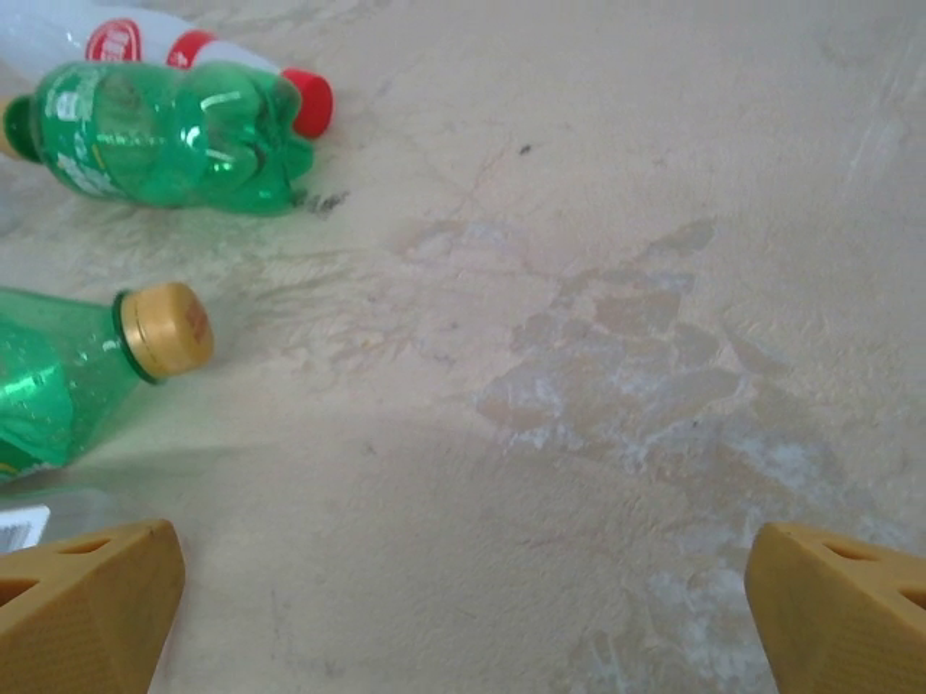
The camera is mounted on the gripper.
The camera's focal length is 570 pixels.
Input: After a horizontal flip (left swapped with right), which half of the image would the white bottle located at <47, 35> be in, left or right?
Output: Right.
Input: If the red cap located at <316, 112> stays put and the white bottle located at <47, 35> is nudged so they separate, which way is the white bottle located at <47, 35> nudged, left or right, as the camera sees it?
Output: Left.
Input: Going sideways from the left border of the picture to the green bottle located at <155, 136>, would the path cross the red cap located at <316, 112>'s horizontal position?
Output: No.
